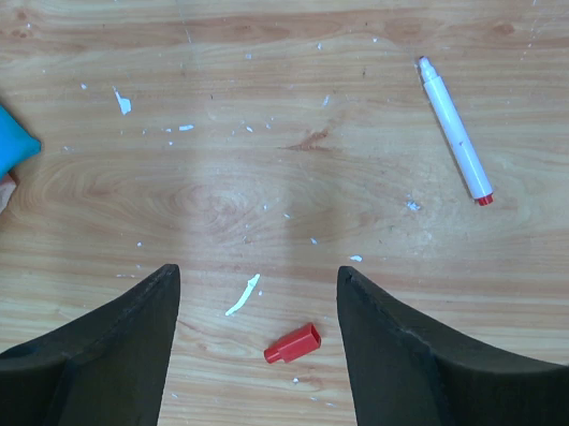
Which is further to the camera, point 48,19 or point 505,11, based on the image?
point 48,19

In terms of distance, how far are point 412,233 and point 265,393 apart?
134 millimetres

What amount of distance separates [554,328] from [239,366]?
18.1 centimetres

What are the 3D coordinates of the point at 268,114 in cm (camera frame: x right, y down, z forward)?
(-0.9, -5.6, 23.8)

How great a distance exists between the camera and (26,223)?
0.27 metres

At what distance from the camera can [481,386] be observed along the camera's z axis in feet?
0.17

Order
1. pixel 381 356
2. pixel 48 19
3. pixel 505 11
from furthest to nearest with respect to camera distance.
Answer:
pixel 48 19
pixel 505 11
pixel 381 356

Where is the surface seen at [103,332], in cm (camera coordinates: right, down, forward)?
(-3.8, 2.5, 8.5)

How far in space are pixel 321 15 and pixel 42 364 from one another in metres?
0.22

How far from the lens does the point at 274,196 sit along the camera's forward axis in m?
0.24

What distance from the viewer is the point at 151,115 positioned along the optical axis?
24.6 centimetres

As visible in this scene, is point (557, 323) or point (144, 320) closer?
point (144, 320)

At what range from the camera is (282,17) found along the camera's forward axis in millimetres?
230

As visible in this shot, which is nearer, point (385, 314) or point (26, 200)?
point (385, 314)

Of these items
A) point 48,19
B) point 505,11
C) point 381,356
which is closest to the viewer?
point 381,356

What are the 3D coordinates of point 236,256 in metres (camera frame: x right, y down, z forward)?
(-0.029, 0.027, 0.251)

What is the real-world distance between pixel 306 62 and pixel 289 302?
138mm

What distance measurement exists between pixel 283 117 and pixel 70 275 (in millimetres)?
172

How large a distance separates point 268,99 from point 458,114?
4.03 inches

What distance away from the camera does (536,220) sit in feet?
0.75

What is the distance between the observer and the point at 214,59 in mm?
238

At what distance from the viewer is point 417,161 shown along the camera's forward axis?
23.2 cm

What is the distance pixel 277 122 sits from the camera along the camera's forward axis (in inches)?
9.37
